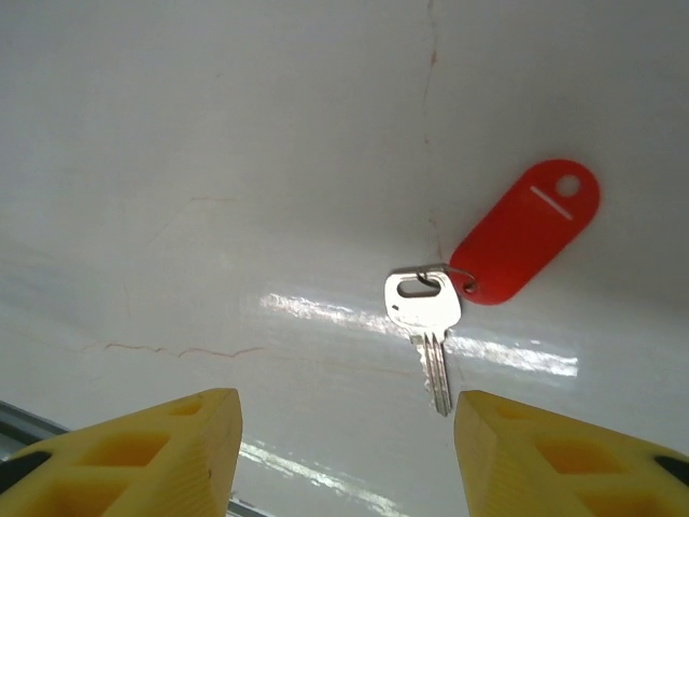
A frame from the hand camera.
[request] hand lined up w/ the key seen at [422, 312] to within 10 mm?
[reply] nope
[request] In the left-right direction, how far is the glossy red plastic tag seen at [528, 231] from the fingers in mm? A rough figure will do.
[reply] 50 mm to the right, more or less.
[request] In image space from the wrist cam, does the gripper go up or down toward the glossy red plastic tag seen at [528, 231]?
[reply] Looks like up.
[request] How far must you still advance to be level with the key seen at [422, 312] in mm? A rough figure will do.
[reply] It's 48 mm.
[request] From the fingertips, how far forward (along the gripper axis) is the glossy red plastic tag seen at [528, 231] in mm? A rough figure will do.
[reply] 41 mm.
